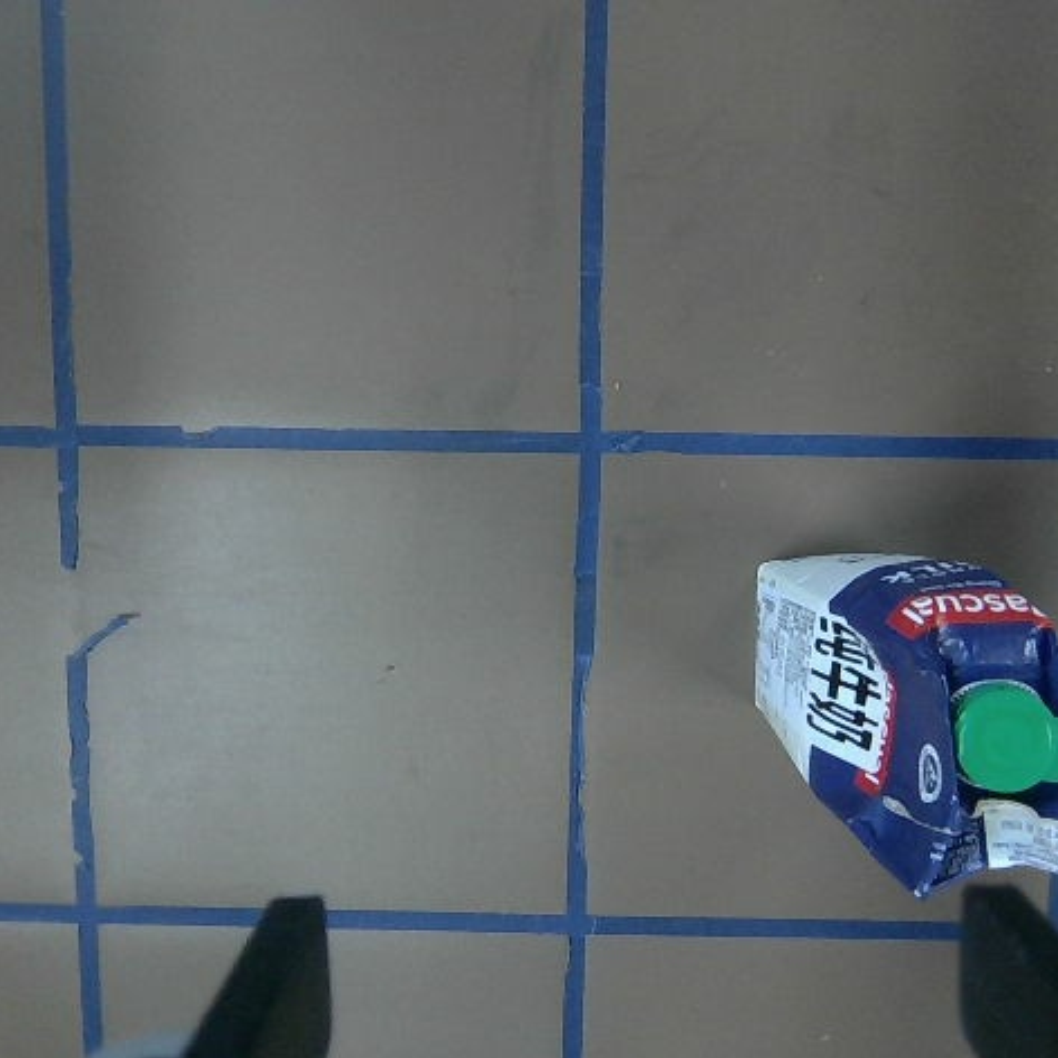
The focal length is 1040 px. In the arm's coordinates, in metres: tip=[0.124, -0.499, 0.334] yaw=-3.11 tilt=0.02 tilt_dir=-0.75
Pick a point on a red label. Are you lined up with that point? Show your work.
Red label: at (917, 615)
Going straight down, the gripper lands at: (600, 605)
Error right in the image ≈ 0.099 m
Error up in the image ≈ 0.019 m
Image right, in the arm's axes = (cos(yaw), sin(yaw)) = (cos(-3.11), sin(-3.11)) = (-1.000, -0.032)
Image up, in the arm's axes = (-sin(yaw), cos(yaw)) = (0.032, -1.000)
Move = error right · image right + error up · image up = 0.099 · (-1.000, -0.032) + 0.019 · (0.032, -1.000) = (-0.098, -0.022) m
Goal = tip + move = (0.124, -0.499) + (-0.098, -0.022) = (0.026, -0.521) m
Distance to move = √((-0.098)² + (-0.022)²) = 0.100 m
Lined up (within 0.02 m)? 0.100 ≥ 0.02, so no
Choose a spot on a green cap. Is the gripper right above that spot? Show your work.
Green cap: at (1012, 745)
Going straight down, the gripper lands at: (600, 605)
Error right in the image ≈ 0.119 m
Error up in the image ≈ -0.016 m
Image right, in the arm's axes = (cos(yaw), sin(yaw)) = (cos(-3.11), sin(-3.11)) = (-1.000, -0.032)
Image up, in the arm's axes = (-sin(yaw), cos(yaw)) = (0.032, -1.000)
Move = error right · image right + error up · image up = 0.119 · (-1.000, -0.032) + (-0.016) · (0.032, -1.000) = (-0.120, 0.012) m
Goal = tip + move = (0.124, -0.499) + (-0.120, 0.012) = (0.004, -0.487) m
Distance to move = √((-0.120)² + 0.012²) = 0.121 m
Lined up (within 0.02 m)? 0.121 ≥ 0.02, so no
